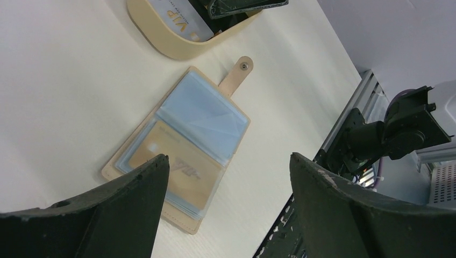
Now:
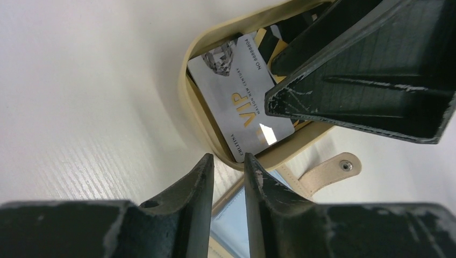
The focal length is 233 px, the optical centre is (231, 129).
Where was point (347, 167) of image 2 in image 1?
[245, 67]
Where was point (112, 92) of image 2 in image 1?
[57, 16]
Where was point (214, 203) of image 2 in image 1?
[158, 100]
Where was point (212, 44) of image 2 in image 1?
out of view
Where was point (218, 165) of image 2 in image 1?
[155, 74]
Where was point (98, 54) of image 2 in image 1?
out of view
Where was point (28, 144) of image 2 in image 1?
out of view
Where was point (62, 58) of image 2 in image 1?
out of view
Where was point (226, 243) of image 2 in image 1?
[174, 126]
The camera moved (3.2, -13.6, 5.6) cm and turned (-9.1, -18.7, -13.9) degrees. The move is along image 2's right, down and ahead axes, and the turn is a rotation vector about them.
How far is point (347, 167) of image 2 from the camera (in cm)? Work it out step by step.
Match in image 1: (245, 67)
Lens distortion: small
With the camera's turn undone = (245, 67) rotated by (9.1, 18.7, 13.9) degrees = (351, 34)
Shift in y = 34 - 167 = -133 px
Pixels from centre = 34 - 129 = -95 px
Depth = (focal length * move down - pixels from centre * move ahead) / shift = (233 * (-13.6) - (-95) * 5.6) / (-133) = (-3168.8 - (-532)) / (-133) = -2636.8 / (-133) = 19.8 cm
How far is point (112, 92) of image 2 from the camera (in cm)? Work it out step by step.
Match in image 1: (57, 16)
Lens distortion: small
With the camera's turn undone = (57, 16) rotated by (9.1, 18.7, 13.9) degrees = (176, -41)
Shift in y = -41 - 92 = -133 px
Pixels from centre = -41 - 129 = -170 px
Depth = (focal length * move down - pixels from centre * move ahead) / shift = (233 * (-13.6) - (-170) * 5.6) / (-133) = (-3168.8 - (-952)) / (-133) = -2216.8 / (-133) = 16.7 cm
